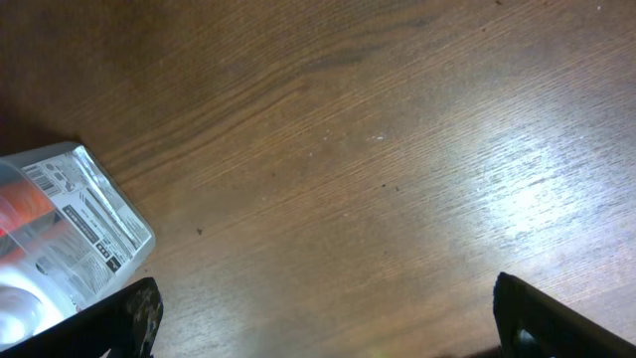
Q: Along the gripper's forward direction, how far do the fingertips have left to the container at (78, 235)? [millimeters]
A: 105 millimeters
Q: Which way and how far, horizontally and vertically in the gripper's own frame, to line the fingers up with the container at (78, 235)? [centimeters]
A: 15.9 centimeters left; 5.2 centimeters down
